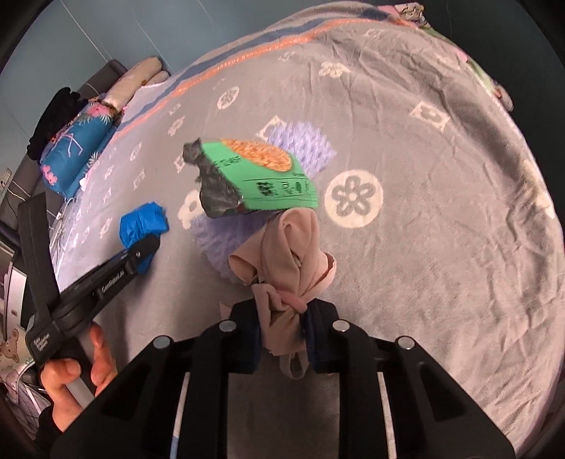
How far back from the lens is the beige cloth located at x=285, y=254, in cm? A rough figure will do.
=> 9 cm.
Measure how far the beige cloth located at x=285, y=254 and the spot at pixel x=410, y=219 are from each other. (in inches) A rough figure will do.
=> 3 in.
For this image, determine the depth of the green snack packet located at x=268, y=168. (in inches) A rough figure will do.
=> 4 in.
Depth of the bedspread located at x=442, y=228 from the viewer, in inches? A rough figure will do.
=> 4 in.
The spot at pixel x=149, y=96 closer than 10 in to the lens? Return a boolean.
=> False
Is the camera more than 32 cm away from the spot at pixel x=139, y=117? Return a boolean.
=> True
